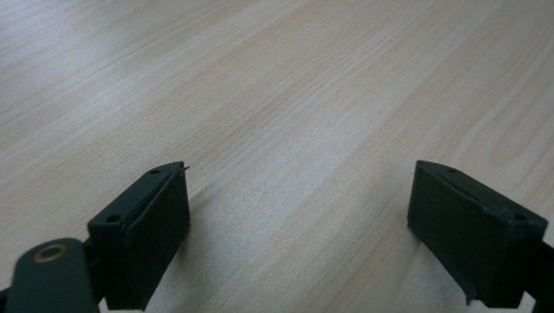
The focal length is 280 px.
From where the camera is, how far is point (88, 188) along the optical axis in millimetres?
108

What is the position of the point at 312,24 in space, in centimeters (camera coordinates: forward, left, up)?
(15.7, -2.0, 7.4)

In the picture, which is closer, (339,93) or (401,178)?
(401,178)

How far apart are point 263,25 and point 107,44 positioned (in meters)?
0.083

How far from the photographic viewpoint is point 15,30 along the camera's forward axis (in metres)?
0.152

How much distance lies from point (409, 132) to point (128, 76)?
13.3 cm

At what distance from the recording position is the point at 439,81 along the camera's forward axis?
0.137 m

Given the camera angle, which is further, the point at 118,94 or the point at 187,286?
the point at 118,94

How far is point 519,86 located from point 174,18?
0.181 meters

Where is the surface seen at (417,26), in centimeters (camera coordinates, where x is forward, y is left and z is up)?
(15.6, -7.8, 7.2)

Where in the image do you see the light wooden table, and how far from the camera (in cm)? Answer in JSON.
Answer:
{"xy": [293, 98], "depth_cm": 13.1}

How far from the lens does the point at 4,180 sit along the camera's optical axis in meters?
0.110

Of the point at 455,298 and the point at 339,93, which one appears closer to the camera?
the point at 455,298

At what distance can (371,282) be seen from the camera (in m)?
0.094

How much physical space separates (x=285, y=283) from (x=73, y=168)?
0.094 meters

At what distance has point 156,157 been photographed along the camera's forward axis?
11.5 cm

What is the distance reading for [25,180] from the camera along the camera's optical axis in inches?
4.32

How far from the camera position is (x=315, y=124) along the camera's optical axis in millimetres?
124
